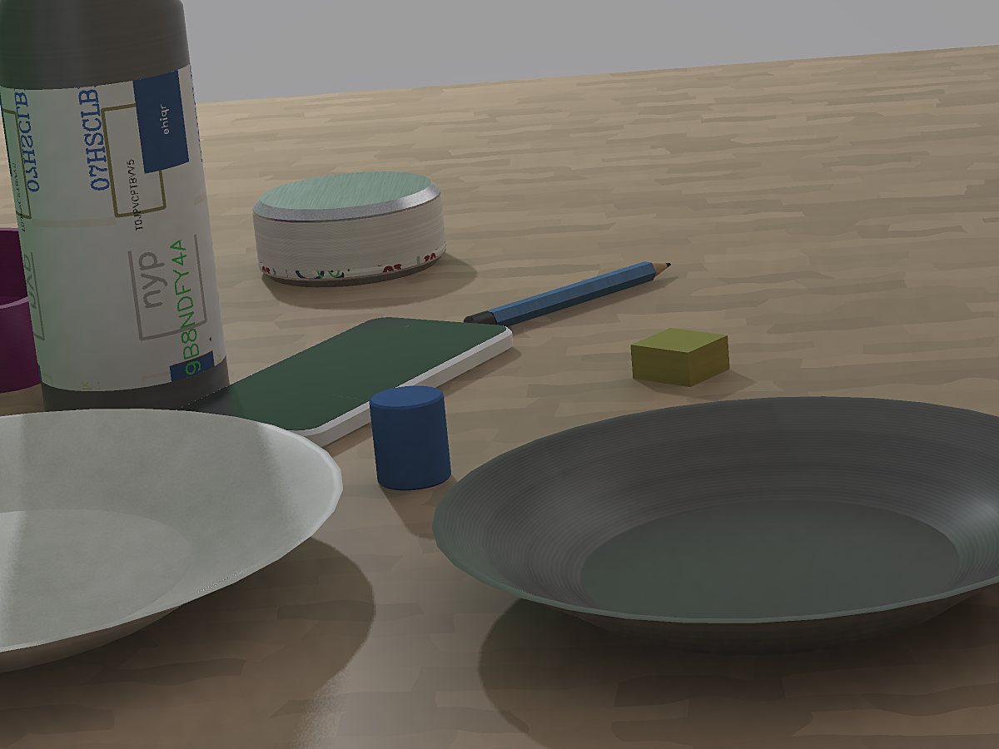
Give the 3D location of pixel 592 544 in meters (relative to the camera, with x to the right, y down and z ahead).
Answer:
(0.027, 0.050, 0.712)

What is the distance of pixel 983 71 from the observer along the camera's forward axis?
4.730 feet

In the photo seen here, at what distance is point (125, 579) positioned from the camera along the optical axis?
2.364 feet

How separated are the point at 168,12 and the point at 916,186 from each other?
0.435 m

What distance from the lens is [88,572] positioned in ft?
2.394

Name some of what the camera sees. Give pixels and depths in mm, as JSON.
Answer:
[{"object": "phone", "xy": [354, 372], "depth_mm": 900}, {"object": "can", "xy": [349, 229], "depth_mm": 1054}]

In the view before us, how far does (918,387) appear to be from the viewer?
849 mm

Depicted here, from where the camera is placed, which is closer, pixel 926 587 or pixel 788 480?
pixel 926 587

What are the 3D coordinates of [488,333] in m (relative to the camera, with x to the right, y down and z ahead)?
(-0.004, -0.016, 0.937)

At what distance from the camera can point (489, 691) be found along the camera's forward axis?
2.062 ft

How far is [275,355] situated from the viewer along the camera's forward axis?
3.164ft

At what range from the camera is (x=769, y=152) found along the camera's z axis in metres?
1.267

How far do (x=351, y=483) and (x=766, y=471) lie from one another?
0.464 feet

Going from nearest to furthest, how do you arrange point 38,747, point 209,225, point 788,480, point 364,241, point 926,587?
point 38,747 < point 926,587 < point 788,480 < point 209,225 < point 364,241

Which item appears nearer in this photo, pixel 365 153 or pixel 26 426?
pixel 26 426

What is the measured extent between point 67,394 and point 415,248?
0.227 m

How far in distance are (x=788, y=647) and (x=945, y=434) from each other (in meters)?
0.133

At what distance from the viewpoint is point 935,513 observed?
2.328ft
